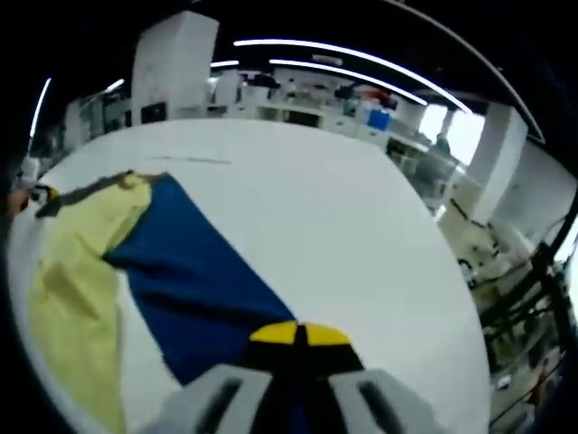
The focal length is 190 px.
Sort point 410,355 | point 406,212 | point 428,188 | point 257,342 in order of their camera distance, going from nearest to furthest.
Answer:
point 257,342 < point 410,355 < point 406,212 < point 428,188

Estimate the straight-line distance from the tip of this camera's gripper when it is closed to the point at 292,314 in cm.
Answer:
2.2

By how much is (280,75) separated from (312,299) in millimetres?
5659

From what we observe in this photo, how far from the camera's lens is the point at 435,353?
0.387ft

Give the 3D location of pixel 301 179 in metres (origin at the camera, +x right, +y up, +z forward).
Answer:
(0.009, 0.089, 0.308)

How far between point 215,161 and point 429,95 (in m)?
6.39

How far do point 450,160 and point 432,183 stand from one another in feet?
1.41

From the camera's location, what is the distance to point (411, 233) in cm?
24.4

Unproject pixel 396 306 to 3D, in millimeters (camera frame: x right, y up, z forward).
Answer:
(98, -72, 156)

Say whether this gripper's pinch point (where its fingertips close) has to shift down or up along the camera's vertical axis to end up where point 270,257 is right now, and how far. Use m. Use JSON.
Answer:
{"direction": "up", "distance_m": 0.032}

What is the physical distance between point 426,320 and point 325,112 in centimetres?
224.1

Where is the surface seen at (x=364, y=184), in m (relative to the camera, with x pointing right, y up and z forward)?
(0.127, 0.089, 0.329)

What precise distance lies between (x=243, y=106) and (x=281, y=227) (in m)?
2.31

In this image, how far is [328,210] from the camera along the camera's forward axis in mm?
253

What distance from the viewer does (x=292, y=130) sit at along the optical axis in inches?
22.30

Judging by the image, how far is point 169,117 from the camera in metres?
1.80

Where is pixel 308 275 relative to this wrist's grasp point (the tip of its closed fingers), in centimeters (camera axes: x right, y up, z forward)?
(0.0, 1.6, 4.6)

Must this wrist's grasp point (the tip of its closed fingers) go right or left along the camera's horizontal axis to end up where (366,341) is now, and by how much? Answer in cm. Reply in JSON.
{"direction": "right", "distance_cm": 4.6}

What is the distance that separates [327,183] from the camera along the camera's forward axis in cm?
30.8

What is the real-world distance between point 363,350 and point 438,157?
2.37 meters

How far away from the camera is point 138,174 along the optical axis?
27.5 centimetres

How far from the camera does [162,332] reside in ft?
0.35

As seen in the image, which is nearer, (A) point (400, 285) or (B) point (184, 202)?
(A) point (400, 285)

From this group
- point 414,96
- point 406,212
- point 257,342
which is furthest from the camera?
point 414,96

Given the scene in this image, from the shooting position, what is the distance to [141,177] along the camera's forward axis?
264 mm

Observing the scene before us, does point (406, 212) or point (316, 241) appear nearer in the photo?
point (316, 241)
